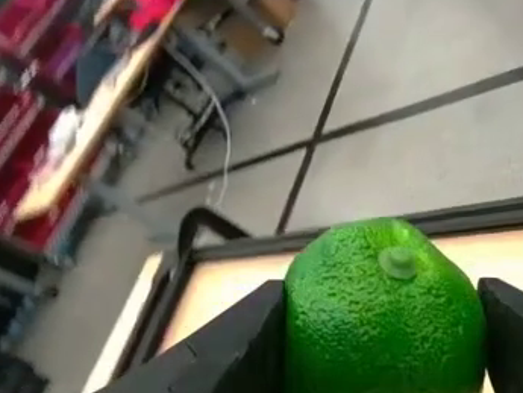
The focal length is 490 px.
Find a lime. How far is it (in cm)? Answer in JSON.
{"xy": [384, 348], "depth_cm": 8.8}
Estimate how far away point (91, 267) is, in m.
3.809
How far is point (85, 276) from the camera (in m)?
3.809
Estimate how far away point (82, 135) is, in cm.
249.6
